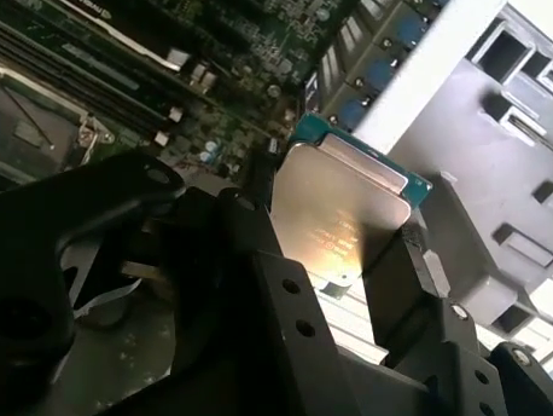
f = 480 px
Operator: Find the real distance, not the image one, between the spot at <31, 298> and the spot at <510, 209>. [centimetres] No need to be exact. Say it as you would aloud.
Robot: thirty-nine centimetres
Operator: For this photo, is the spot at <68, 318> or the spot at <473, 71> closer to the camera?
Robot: the spot at <68, 318>
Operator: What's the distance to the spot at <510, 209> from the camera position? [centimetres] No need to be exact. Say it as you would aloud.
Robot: thirty-eight centimetres
